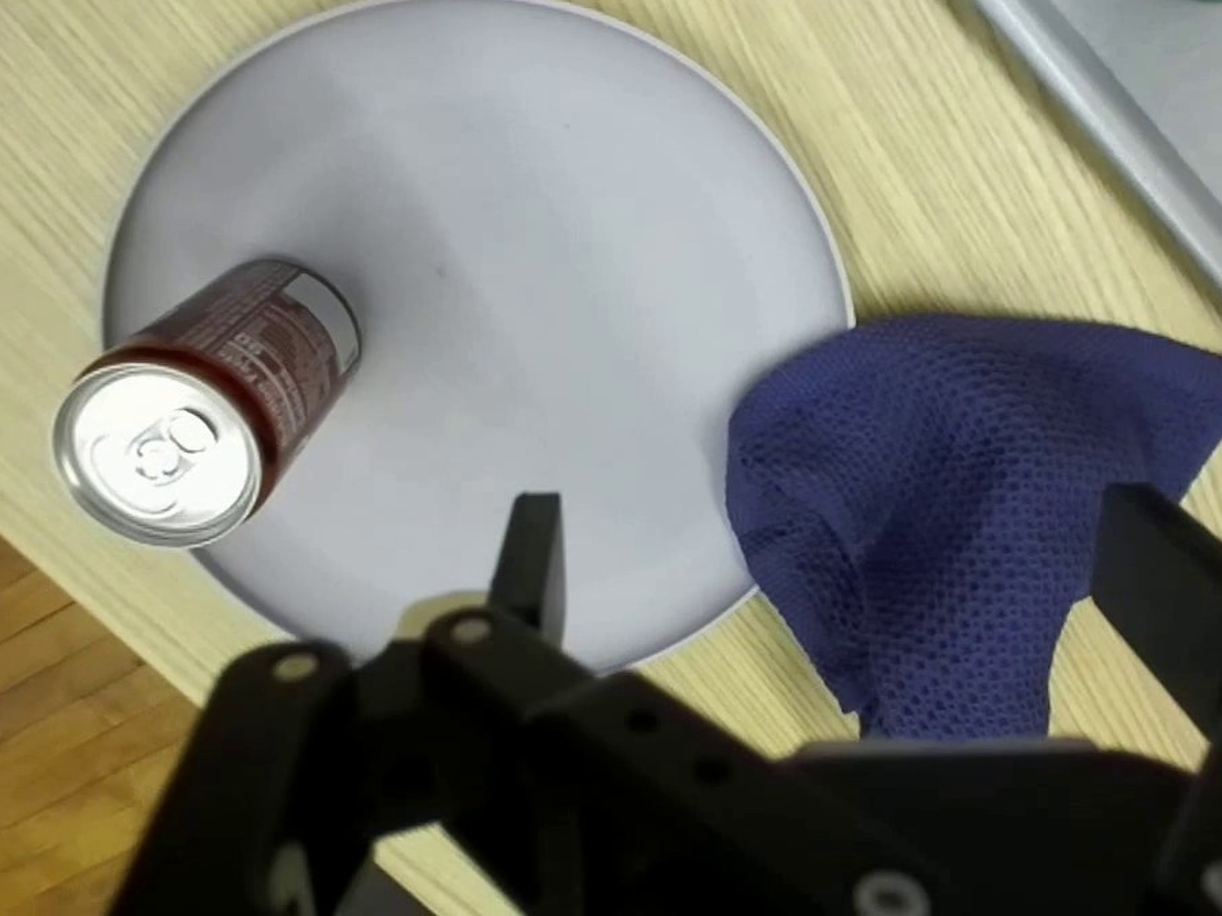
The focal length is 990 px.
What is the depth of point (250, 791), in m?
0.09
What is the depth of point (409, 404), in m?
0.37
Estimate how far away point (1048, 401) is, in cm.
33.4
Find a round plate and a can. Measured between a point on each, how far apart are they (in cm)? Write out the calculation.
Round plate: at (468, 146), depth: about 33.3 cm
Can: at (196, 408), depth: about 25.6 cm
Offset across the image: about 10.5 cm
Depth offset = 33.3 - 25.6 = 7.7 cm
Straight-line distance = sqrt(offset across the image^2 + depth offset^2) = sqrt(10.5^2 + 7.7^2) = 13.0 cm
